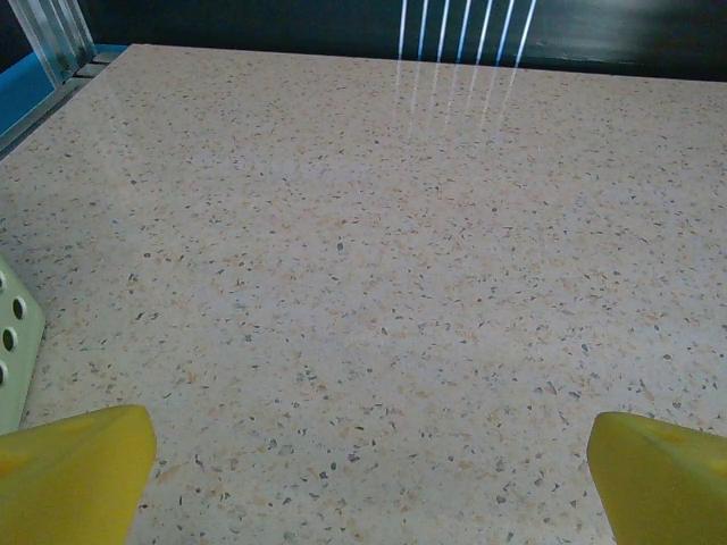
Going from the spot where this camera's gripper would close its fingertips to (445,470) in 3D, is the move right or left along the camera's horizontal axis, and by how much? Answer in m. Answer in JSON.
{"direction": "right", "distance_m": 0.028}

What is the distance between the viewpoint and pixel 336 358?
18.8cm

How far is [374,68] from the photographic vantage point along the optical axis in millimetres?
383

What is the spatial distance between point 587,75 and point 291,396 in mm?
386

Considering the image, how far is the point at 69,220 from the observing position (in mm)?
239

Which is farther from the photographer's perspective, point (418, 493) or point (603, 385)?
point (603, 385)

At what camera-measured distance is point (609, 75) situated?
0.392 meters

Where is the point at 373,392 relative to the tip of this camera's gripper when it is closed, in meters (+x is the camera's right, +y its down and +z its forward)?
(0.003, 0.014, 0.085)

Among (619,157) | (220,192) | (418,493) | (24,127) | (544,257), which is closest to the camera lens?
(418,493)

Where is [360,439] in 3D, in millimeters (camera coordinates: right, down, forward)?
(-1, 63, 164)

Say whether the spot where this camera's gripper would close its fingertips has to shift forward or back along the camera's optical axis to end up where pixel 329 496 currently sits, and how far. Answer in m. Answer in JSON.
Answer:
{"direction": "forward", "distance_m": 0.058}

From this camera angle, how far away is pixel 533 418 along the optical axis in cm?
17.2

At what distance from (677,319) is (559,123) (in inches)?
7.17

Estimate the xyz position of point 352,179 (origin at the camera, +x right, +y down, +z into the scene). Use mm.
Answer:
(-7, -57, 273)

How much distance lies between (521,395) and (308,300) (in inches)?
4.01

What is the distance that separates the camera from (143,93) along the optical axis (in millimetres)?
339

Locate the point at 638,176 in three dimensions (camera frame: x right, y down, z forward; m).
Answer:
(0.181, -0.063, 0.287)

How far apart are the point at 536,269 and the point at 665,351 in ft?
0.218

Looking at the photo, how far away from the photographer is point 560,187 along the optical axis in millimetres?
275

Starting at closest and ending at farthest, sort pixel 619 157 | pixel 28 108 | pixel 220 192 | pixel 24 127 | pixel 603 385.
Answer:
pixel 603 385 < pixel 220 192 < pixel 619 157 < pixel 24 127 < pixel 28 108

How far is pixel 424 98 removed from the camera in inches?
13.72

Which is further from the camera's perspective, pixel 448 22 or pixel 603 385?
pixel 448 22

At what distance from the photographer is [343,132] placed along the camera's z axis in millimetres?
310

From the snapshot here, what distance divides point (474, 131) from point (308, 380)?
225mm

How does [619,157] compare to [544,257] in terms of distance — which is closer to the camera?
[544,257]

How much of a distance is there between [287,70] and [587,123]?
24.5 centimetres

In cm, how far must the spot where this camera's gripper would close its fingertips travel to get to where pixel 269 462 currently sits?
8.1
